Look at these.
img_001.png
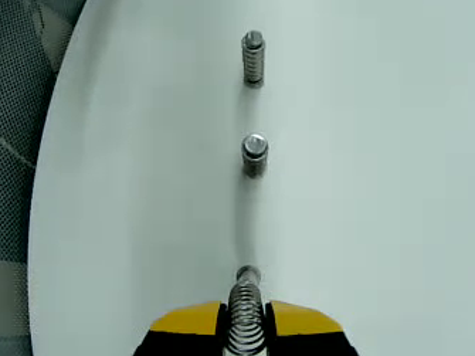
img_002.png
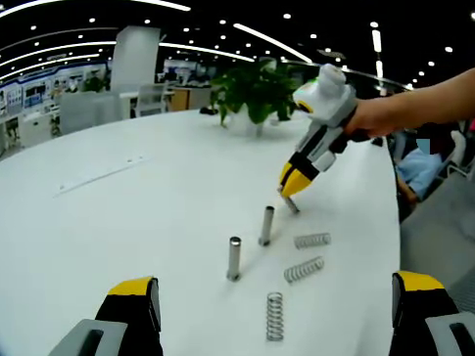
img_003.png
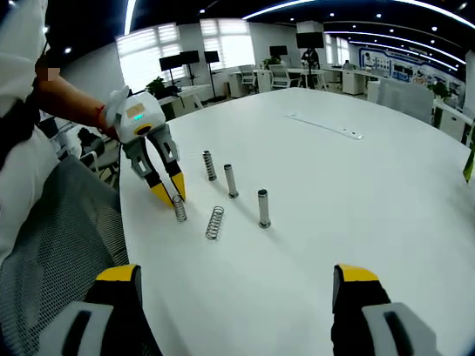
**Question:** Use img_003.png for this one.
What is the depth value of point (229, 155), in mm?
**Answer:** 438 millimetres

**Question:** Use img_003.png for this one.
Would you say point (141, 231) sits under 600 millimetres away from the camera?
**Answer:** Yes

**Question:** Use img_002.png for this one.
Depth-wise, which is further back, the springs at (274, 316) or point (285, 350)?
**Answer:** The springs at (274, 316)

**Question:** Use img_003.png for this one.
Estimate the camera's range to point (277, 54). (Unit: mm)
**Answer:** 4831 millimetres

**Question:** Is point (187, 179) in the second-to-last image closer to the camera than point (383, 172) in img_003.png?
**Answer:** No

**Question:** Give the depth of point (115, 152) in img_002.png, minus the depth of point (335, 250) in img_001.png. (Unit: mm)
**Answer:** 339 millimetres

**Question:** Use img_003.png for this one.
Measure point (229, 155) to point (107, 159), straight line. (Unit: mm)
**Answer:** 1844 millimetres

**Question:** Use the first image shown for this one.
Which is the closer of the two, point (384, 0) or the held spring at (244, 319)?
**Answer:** The held spring at (244, 319)

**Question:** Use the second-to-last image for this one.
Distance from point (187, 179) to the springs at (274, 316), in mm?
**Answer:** 325 millimetres

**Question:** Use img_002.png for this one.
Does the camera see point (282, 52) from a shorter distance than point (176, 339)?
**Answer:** No

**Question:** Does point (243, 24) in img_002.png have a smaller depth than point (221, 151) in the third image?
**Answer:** No

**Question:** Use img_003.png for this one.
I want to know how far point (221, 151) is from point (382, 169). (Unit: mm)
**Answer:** 386 millimetres

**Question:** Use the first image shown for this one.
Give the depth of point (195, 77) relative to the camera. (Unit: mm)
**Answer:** 245 millimetres

